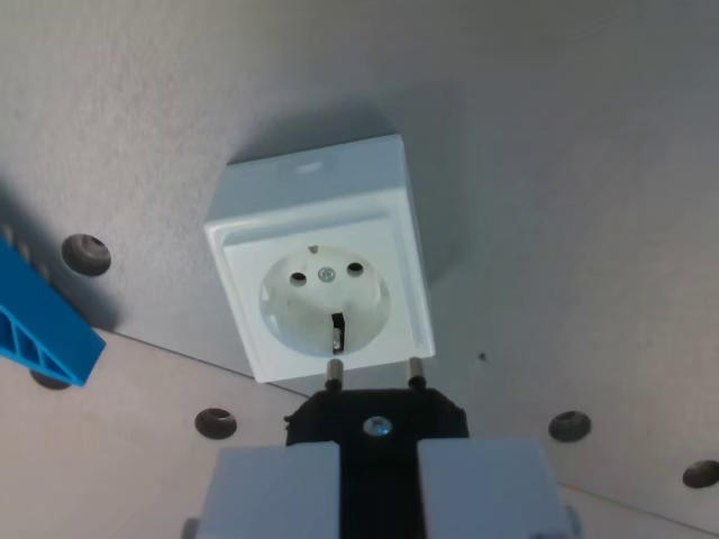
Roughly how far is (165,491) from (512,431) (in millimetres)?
162

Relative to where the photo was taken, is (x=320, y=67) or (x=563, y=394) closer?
(x=320, y=67)

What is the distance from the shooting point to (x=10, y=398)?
29.2 centimetres

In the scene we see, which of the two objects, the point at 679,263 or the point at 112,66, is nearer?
the point at 112,66

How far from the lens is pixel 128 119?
0.758 ft

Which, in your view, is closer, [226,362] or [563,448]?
[226,362]

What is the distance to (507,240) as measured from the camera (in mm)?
251

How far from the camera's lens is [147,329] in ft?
0.898

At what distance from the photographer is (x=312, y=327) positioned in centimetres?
22.3

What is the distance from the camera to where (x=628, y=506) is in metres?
0.322

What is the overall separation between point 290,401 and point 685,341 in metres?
0.164

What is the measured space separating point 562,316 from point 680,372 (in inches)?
2.33

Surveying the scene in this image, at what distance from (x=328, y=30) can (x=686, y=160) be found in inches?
5.10

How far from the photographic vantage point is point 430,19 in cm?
21.4

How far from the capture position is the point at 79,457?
12.17 inches

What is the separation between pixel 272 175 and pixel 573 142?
103 millimetres

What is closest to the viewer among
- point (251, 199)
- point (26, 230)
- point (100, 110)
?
point (251, 199)

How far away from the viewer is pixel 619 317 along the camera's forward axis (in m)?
0.268

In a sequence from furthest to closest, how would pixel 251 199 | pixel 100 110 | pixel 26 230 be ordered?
pixel 26 230
pixel 100 110
pixel 251 199

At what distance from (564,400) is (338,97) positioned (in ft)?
0.523

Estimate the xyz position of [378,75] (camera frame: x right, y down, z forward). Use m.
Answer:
(0.004, -0.064, 0.222)

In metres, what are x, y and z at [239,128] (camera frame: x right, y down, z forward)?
(-0.042, -0.049, 0.231)

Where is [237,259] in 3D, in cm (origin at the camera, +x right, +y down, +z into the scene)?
(-3.7, -0.4, 20.0)
